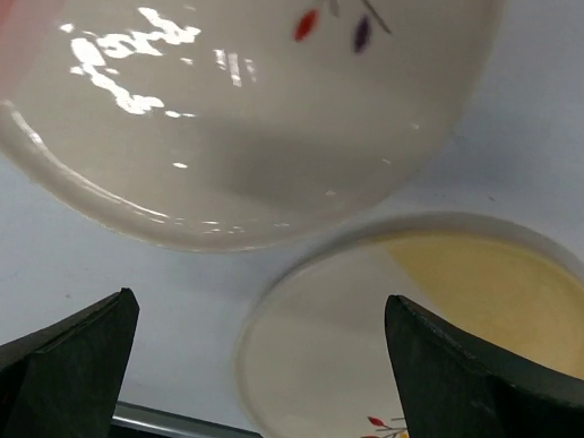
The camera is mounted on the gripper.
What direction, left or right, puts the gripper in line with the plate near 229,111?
Left
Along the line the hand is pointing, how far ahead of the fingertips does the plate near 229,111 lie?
0.076 m
